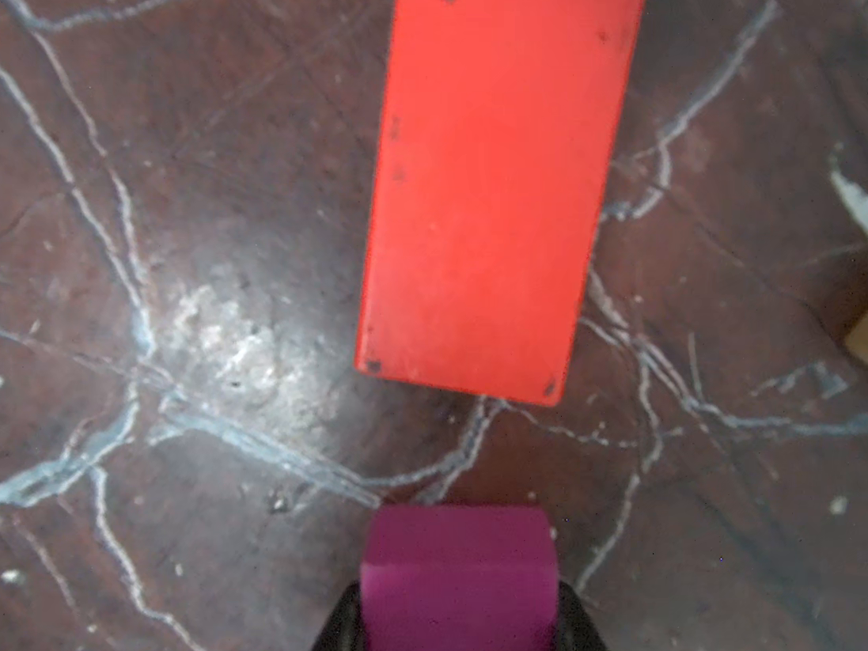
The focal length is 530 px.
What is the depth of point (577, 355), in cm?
8.8
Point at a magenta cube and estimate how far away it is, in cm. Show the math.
Location: (458, 568)
Edges: (363, 620), (555, 620)
Size in the image = 555 − 363 = 192 px
Physical size ≈ 2.9 cm
Depth = focal length × physical size / size in the image = 530 × 2.9 / 192 = 8.0 cm
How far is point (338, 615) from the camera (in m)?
0.083
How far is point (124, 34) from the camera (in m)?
0.079
